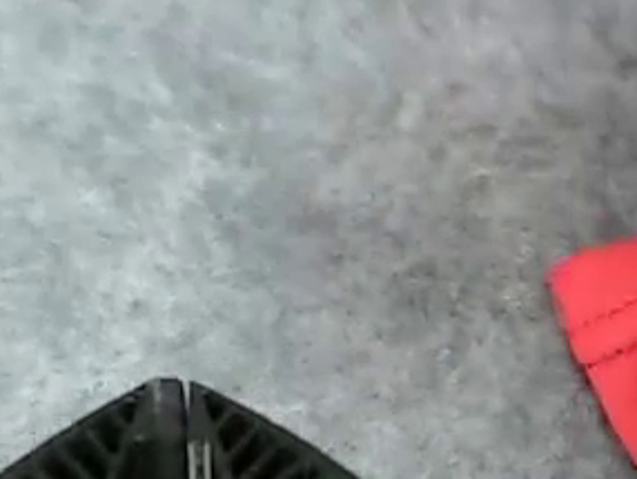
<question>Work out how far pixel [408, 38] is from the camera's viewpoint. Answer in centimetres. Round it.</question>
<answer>17</answer>
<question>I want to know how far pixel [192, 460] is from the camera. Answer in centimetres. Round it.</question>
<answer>12</answer>
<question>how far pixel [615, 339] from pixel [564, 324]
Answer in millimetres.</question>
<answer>9</answer>
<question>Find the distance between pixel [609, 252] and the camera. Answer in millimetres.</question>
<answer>179</answer>
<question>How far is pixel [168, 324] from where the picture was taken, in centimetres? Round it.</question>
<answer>17</answer>
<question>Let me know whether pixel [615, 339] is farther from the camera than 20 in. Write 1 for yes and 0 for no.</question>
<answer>0</answer>
